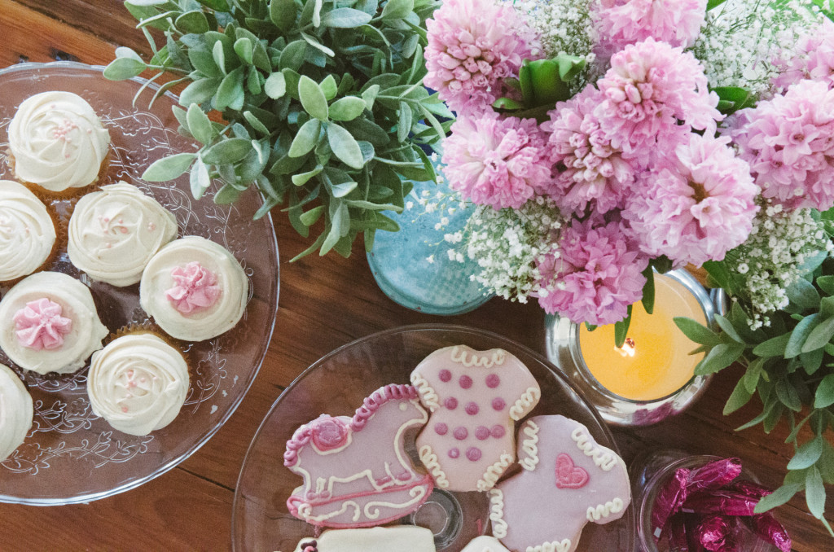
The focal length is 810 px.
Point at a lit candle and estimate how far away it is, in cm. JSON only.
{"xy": [647, 347], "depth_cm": 50.3}
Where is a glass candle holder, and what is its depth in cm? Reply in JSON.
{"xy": [640, 357], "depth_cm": 50.1}
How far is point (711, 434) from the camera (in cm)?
53.4
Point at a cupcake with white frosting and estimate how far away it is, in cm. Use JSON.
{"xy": [117, 234], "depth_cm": 48.5}
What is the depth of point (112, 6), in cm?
52.9
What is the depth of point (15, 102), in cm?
49.3
